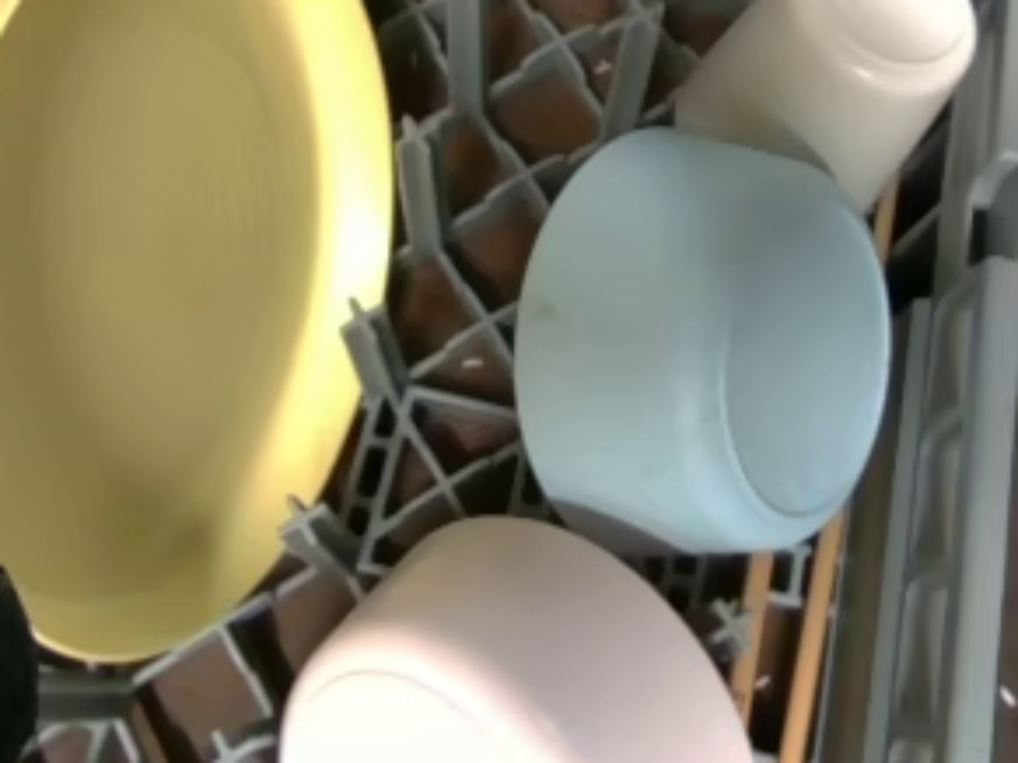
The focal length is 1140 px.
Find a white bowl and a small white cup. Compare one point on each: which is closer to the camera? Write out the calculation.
White bowl: pixel (512, 705), depth ~ 23.2 cm
Small white cup: pixel (844, 57), depth ~ 31.6 cm
Comparison: 23.2 < 31.6
Answer: white bowl
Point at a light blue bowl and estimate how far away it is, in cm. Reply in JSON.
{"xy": [704, 341], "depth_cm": 25.9}
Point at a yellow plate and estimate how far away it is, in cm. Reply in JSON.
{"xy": [127, 250], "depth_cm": 27.6}
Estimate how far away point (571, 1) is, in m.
0.429
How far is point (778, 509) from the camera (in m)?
0.276
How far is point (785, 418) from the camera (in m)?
0.276
